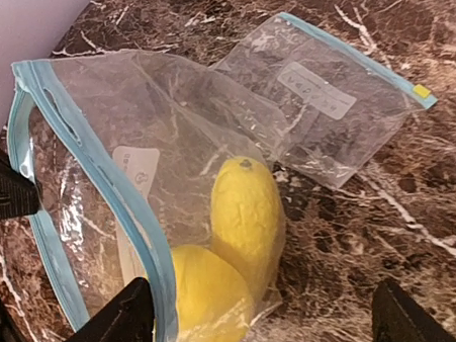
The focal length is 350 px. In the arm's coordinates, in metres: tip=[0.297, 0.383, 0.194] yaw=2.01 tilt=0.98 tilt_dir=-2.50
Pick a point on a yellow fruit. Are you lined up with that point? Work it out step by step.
Yellow fruit: pixel (248, 219)
Going straight down, the gripper lands at: (330, 296)
Error right in the picture ≈ -0.041 m
Error up in the picture ≈ 0.050 m
Picture right, in the arm's axes = (cos(yaw), sin(yaw)) = (cos(2.01), sin(2.01)) = (-0.425, 0.905)
Picture up, in the arm's axes = (-sin(yaw), cos(yaw)) = (-0.905, -0.425)
Move = error right × picture right + error up × picture up = -0.041 × (-0.425, 0.905) + 0.050 × (-0.905, -0.425) = (-0.028, -0.058) m
Target = tip + move = (0.297, 0.383) + (-0.028, -0.058) = (0.269, 0.325) m
Length of the move = √((-0.028)² + (-0.058)²) = 0.064 m
Lined up (within 0.02 m)? 0.064 ≥ 0.02, so no
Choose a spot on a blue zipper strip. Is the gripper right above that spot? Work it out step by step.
Blue zipper strip: pixel (403, 84)
Going straight down, the gripper lands at: (330, 296)
Error right in the picture ≈ 0.083 m
Error up in the picture ≈ 0.175 m
Picture right, in the arm's axes = (cos(yaw), sin(yaw)) = (cos(2.01), sin(2.01)) = (-0.425, 0.905)
Picture up, in the arm's axes = (-sin(yaw), cos(yaw)) = (-0.905, -0.425)
Move = error right × picture right + error up × picture up = 0.083 × (-0.425, 0.905) + 0.175 × (-0.905, -0.425) = (-0.194, 0.001) m
Target = tip + move = (0.297, 0.383) + (-0.194, 0.001) = (0.103, 0.384) m
Length of the move = √((-0.194)² + 0.001²) = 0.194 m
Lined up (within 0.02 m)? 0.194 ≥ 0.02, so no
